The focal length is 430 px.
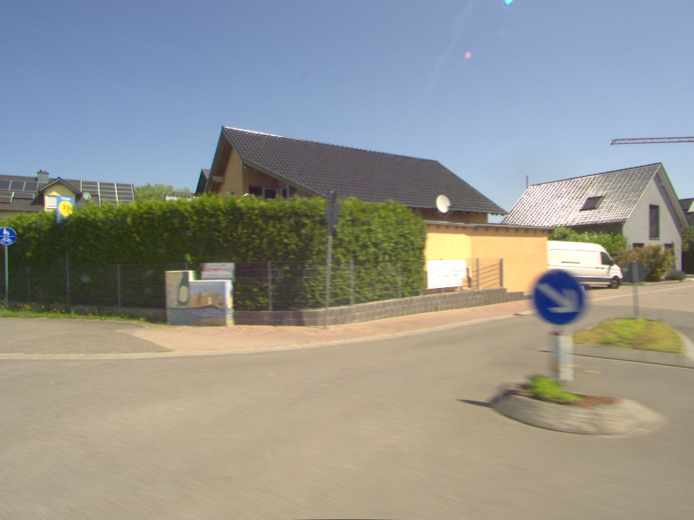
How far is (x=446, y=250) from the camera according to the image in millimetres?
16336

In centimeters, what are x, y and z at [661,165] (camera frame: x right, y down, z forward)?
(2444, -708, 3346)

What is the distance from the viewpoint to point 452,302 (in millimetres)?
16047

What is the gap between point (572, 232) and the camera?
29007 millimetres

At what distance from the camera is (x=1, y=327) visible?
10.9 meters

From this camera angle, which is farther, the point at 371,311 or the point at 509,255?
the point at 509,255

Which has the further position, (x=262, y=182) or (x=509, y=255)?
(x=262, y=182)

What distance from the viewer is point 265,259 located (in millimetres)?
11226

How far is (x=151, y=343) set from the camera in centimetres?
864

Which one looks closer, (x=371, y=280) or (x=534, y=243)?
(x=371, y=280)

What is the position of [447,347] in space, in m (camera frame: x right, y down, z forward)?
(2.02, 1.70, 8.56)

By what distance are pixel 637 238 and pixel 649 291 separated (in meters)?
10.6

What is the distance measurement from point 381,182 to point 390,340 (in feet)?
47.2

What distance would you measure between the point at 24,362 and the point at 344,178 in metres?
16.3

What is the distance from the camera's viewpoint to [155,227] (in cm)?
1208

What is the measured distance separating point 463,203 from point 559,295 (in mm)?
20640

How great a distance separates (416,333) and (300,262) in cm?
348

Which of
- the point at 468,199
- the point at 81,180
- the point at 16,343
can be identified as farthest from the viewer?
the point at 81,180

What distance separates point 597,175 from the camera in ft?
123

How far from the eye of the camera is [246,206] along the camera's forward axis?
1132 centimetres

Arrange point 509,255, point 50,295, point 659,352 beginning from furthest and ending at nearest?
point 509,255, point 50,295, point 659,352

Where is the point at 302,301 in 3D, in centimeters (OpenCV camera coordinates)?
(-116, 105, 1120)

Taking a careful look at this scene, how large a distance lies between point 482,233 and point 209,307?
1185cm
